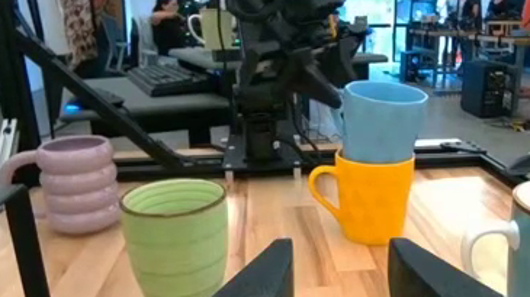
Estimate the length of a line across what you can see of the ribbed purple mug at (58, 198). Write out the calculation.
Physical span ≈ 11.6 cm
Opposite edges: (53, 140), (62, 233)
Apparent span = √((62 − 53)² + (233 − 140)²) = 93 px
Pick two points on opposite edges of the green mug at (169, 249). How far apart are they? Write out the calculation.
Physical span ≈ 7.9 cm
Opposite edges: (128, 252), (227, 245)
Apparent span = √((227 − 128)² + (252 − 245)²) = 99 px
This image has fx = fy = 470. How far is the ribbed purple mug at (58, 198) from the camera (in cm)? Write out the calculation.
Depth = focal length × physical span / apparent span = 470 × 11.6 / 93 = 58.6 cm
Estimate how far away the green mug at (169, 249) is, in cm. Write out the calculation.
Depth = focal length × physical span / apparent span = 470 × 7.9 / 99 = 37.5 cm
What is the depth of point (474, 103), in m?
4.962
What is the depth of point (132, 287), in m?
0.456
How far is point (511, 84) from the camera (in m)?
4.794
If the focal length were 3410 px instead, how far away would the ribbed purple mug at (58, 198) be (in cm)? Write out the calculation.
Depth = focal length × physical span / apparent span = 3410 × 11.6 / 93 = 425.3 cm
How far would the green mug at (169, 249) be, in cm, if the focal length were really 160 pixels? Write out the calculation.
Depth = focal length × physical span / apparent span = 160 × 7.9 / 99 = 12.8 cm
